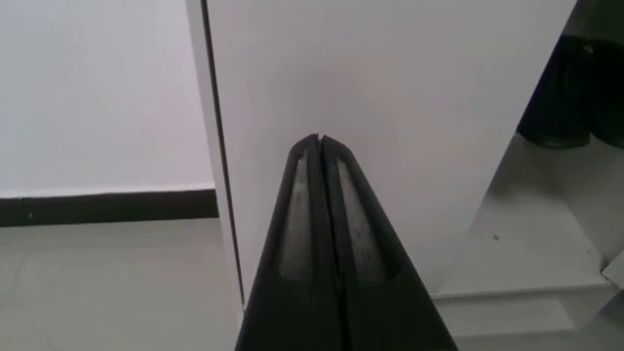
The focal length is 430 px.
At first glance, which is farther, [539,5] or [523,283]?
[523,283]

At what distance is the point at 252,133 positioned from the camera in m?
0.292

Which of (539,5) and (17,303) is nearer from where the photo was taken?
(539,5)

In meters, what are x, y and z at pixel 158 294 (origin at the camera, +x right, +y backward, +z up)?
(-0.226, -0.621, -0.174)

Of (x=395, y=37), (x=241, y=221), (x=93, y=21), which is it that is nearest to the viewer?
(x=395, y=37)

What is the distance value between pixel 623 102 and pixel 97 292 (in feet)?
2.259

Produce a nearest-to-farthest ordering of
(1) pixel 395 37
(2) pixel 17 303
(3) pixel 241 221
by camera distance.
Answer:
(1) pixel 395 37
(3) pixel 241 221
(2) pixel 17 303

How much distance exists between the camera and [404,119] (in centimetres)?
30.1

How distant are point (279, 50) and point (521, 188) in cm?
49.5

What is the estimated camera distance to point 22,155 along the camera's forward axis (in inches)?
23.67

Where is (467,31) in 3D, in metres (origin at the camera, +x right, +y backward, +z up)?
(0.094, -0.265, 0.087)

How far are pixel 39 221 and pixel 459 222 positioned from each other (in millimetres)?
643

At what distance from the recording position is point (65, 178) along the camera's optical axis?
63.5 cm

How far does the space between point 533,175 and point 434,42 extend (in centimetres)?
45.8

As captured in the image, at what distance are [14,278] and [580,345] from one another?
32.16 inches

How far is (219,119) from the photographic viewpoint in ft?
0.926

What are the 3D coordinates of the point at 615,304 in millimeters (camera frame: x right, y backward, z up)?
(440, -653, -187)

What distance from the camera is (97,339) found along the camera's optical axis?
57.2 cm

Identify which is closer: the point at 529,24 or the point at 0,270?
the point at 529,24

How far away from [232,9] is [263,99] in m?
0.062

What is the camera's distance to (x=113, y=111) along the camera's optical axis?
1.861ft

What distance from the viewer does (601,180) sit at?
0.543 m

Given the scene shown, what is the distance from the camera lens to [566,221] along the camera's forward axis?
586 mm
